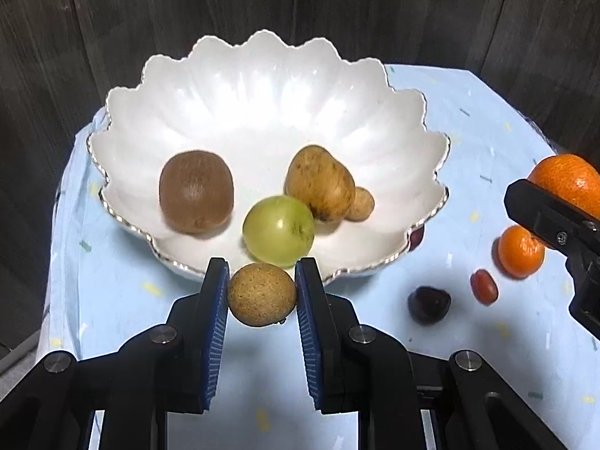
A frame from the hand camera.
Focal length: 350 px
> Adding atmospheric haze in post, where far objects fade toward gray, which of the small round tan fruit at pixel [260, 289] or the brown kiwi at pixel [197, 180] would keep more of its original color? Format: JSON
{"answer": "the small round tan fruit"}
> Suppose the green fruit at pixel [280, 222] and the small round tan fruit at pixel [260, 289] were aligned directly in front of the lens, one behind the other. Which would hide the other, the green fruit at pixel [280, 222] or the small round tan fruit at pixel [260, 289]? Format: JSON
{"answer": "the small round tan fruit"}
